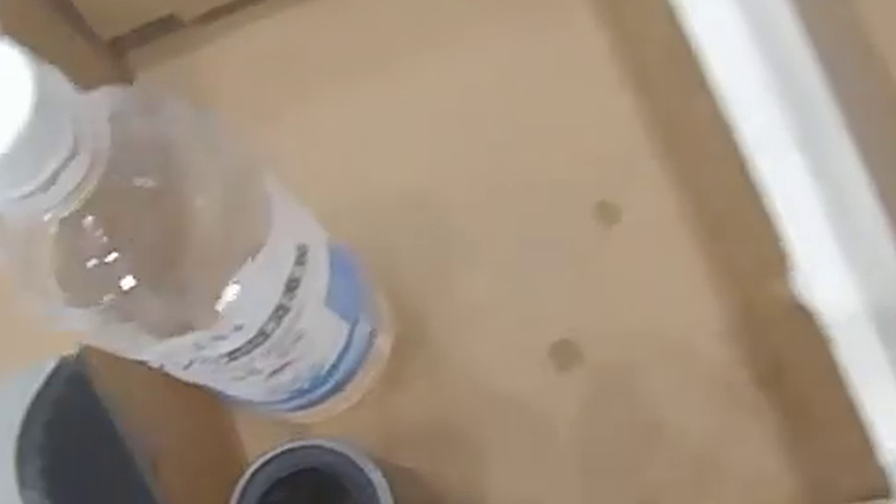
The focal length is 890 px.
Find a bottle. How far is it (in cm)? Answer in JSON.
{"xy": [145, 226], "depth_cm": 20.0}
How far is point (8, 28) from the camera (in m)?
0.314
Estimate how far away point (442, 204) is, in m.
0.350
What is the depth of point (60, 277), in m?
0.202
